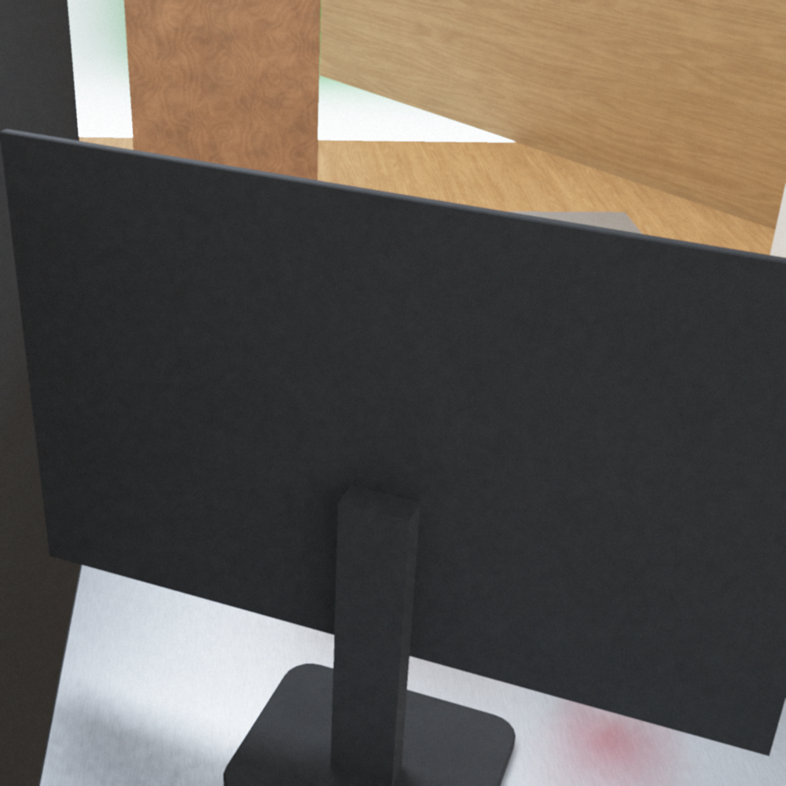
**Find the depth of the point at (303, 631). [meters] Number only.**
1.15

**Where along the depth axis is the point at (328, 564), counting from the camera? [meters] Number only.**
0.92

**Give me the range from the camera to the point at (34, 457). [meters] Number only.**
1.60

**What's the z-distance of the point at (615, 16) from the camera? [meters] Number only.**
5.12

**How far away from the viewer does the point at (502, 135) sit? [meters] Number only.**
5.82

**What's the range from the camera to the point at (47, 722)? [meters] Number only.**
1.67

